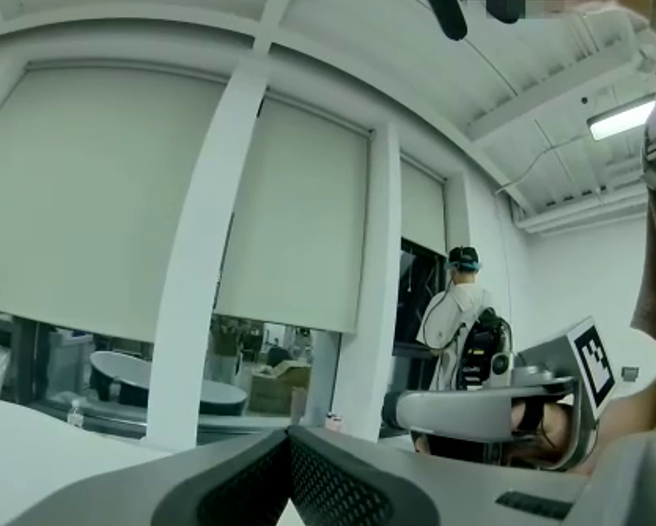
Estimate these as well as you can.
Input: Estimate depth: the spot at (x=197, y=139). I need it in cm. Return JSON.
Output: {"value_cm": 111.2}
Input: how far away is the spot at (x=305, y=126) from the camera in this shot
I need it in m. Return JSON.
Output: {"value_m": 1.473}
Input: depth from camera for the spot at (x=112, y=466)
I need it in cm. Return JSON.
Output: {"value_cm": 42.9}
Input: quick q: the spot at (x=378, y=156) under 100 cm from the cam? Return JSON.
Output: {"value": false}
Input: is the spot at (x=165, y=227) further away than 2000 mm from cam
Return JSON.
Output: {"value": false}
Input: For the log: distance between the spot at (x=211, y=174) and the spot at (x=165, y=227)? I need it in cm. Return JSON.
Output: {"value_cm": 31.9}
